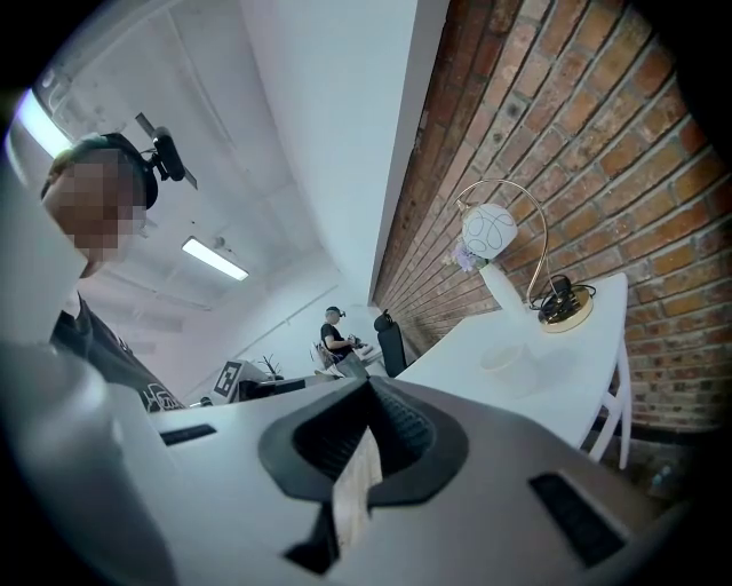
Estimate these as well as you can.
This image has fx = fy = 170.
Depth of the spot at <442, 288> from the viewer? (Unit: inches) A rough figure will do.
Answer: 39 in
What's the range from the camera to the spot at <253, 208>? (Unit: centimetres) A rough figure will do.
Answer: 198 cm
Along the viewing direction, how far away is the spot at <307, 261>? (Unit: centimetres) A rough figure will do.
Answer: 352 cm
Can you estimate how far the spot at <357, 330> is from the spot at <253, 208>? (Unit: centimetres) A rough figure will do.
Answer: 262 cm
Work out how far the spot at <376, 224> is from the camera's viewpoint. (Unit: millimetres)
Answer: 902 mm
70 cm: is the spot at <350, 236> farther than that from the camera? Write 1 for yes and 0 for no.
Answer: 1
